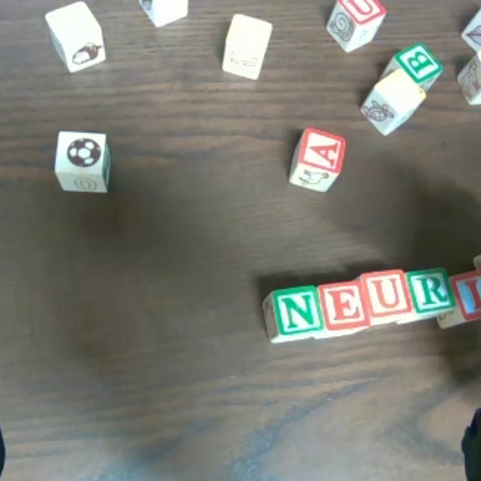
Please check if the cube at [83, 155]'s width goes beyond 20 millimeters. yes
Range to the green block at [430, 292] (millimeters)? 310 millimeters
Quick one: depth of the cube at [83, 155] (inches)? 12.1 inches
